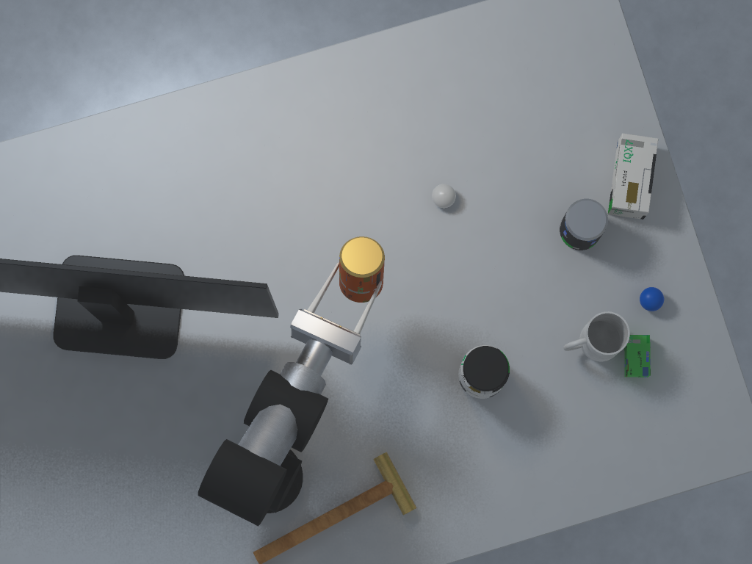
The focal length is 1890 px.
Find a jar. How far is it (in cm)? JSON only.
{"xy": [484, 371], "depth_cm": 320.4}
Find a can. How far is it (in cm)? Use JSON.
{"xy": [583, 224], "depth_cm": 325.4}
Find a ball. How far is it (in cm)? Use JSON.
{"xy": [443, 195], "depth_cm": 333.0}
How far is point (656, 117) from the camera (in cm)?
339.4
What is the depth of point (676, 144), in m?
4.19
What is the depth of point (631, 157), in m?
3.31
